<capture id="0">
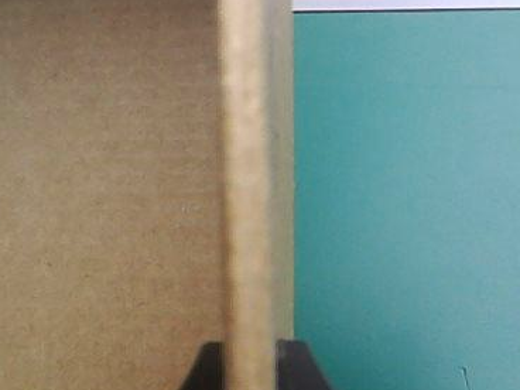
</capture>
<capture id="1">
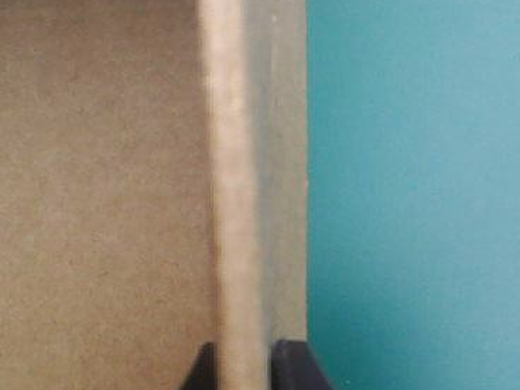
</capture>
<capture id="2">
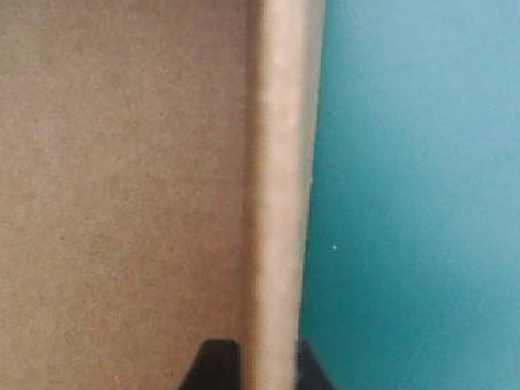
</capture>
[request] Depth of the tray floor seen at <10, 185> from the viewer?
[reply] About 16.8 cm
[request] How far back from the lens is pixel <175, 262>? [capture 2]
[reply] About 16.6 cm
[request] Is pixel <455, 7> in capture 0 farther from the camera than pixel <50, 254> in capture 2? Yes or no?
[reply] Yes
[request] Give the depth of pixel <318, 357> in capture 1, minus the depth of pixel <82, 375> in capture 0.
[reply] 18.4 cm
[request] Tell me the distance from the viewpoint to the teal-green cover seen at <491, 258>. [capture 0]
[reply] About 37.0 cm
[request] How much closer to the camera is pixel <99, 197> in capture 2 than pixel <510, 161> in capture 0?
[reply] 22.4 cm
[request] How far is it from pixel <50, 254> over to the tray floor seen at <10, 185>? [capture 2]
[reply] About 1.9 cm
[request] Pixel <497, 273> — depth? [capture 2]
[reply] About 18.3 cm
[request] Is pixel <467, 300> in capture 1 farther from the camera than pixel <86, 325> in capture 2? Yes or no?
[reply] Yes
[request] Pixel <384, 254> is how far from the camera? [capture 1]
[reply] About 36.3 cm
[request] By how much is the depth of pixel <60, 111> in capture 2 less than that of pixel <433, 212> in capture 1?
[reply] 20.0 cm
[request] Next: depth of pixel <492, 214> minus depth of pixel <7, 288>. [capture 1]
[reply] About 16.8 cm
